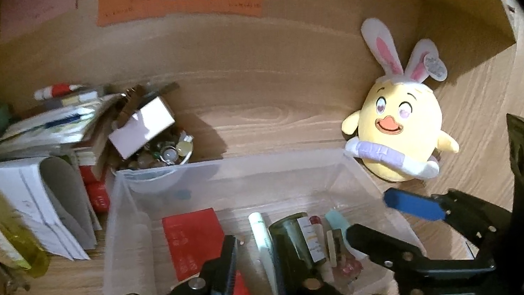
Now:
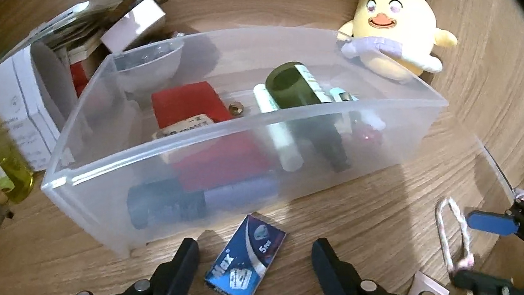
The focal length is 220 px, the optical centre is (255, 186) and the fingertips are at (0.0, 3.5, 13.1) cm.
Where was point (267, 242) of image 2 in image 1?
out of view
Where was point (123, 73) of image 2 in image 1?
[133, 183]
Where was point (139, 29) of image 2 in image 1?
[148, 134]
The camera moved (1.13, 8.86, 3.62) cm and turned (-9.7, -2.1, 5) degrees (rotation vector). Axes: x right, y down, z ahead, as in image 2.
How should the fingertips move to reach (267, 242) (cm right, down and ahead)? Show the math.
Match in image 1: out of view, so can't triangulate
Depth by eye ~ 12.2 cm
Right of the camera = (x - centre x) * depth / focal length = (267 - 255) * 12.2 / 220 = 0.7 cm
Down from the camera = (y - centre y) * depth / focal length = (242 - 186) * 12.2 / 220 = 3.1 cm
From the fingertips = (right, down, depth) - fingertips = (0.7, 3.1, 12.2) - (0.0, 3.5, 13.1) = (0.7, -0.4, -0.9) cm
Between the fingers? yes
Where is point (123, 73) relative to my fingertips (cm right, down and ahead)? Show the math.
Match in image 1: (133, 183)
Lens distortion: too large to triangulate
Depth by eye ~ 16.0 cm
Right of the camera ~ -12.6 cm
Down from the camera ~ -10.8 cm
From the fingertips = (right, down, depth) - fingertips = (-12.6, -10.8, 16.0) - (0.0, 3.5, 13.1) = (-12.6, -14.3, 2.9) cm
Between the fingers? no
